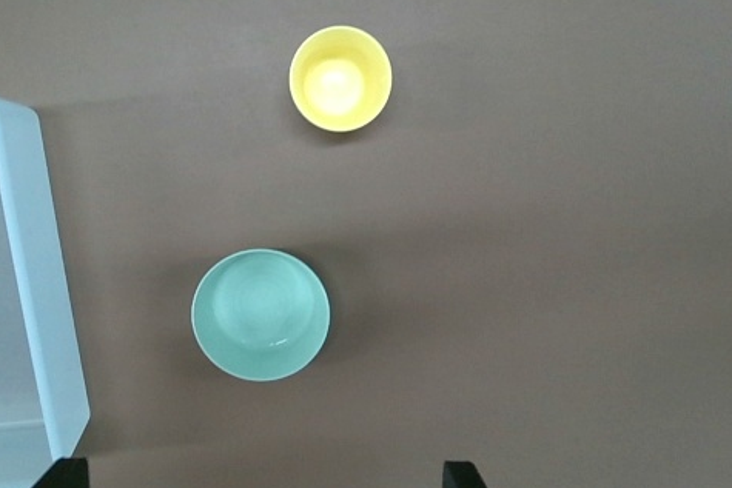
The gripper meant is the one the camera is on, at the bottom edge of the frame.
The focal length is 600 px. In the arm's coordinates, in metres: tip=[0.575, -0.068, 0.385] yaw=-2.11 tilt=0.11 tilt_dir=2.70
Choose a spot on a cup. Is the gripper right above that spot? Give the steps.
Cup: pixel (341, 79)
Going straight down, the gripper lands at: (290, 226)
Offset right in the image: about 0.047 m
Offset up in the image: about 0.131 m
Image right, in the arm's axes = (cos(yaw), sin(yaw)) = (cos(-2.11), sin(-2.11)) = (-0.513, -0.858)
Image up, in the arm's axes = (-sin(yaw), cos(yaw)) = (0.858, -0.513)
Move = offset right * image right + offset up * image up = 0.047 * (-0.513, -0.858) + 0.131 * (0.858, -0.513) = (0.088, -0.108) m
Goal = tip + move = (0.575, -0.068) + (0.088, -0.108) = (0.663, -0.176) m
Length of the move = sqrt(0.088^2 + (-0.108)^2) = 0.139 m
Lined up (within 0.02 m)? 0.139 >= 0.02, so no
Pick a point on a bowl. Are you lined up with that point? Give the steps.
Bowl: pixel (262, 314)
Going straight down, the gripper lands at: (290, 226)
Offset right in the image: about -0.027 m
Offset up in the image: about -0.083 m
Image right, in the arm's axes = (cos(yaw), sin(yaw)) = (cos(-2.11), sin(-2.11)) = (-0.513, -0.858)
Image up, in the arm's axes = (-sin(yaw), cos(yaw)) = (0.858, -0.513)
Move = offset right * image right + offset up * image up = -0.027 * (-0.513, -0.858) + (-0.083) * (0.858, -0.513) = (-0.057, 0.066) m
Goal = tip + move = (0.575, -0.068) + (-0.057, 0.066) = (0.518, -0.002) m
Length of the move = sqrt((-0.057)^2 + 0.066^2) = 0.087 m
Lined up (within 0.02 m)? 0.087 >= 0.02, so no
